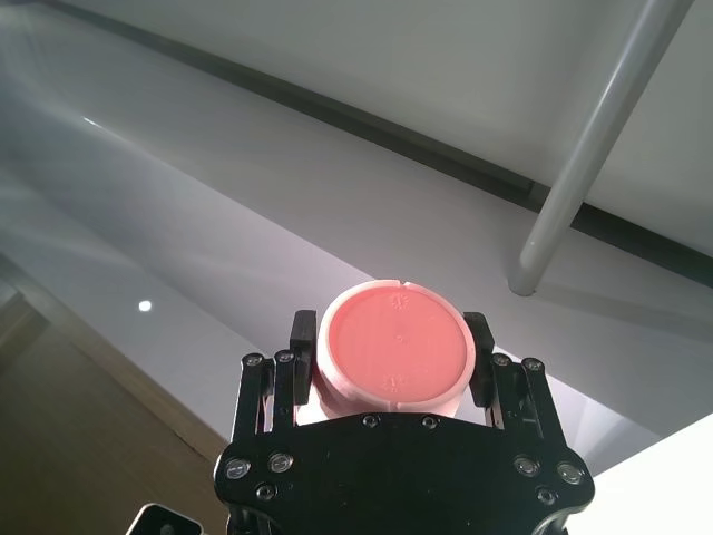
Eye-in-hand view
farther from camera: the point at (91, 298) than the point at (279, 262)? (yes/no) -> Yes
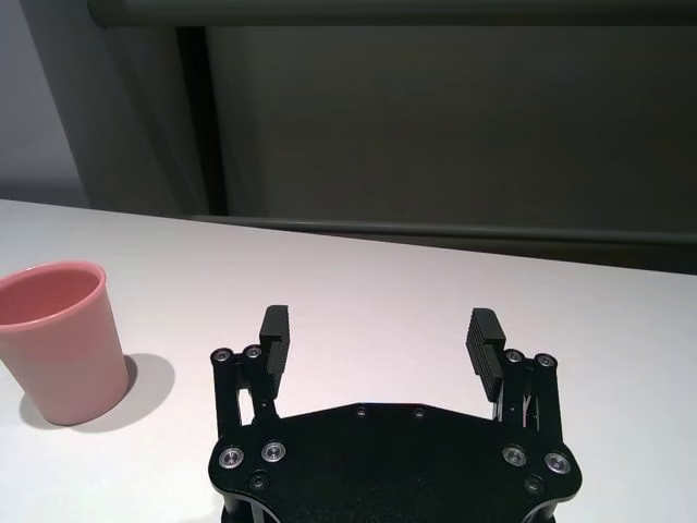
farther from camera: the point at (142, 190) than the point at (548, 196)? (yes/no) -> No
